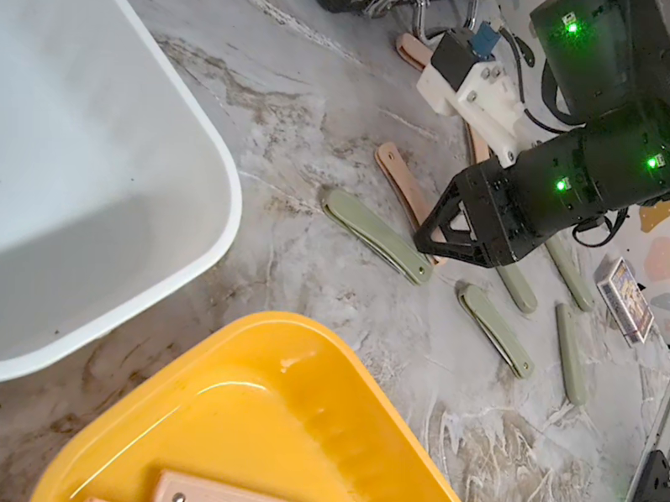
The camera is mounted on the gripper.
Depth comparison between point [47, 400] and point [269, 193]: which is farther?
point [269, 193]

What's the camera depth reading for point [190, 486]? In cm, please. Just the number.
28.0

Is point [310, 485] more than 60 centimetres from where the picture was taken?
No.

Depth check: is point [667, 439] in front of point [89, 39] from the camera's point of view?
No.

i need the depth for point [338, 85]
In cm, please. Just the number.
46.6

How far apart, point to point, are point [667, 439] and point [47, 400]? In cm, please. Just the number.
61.2

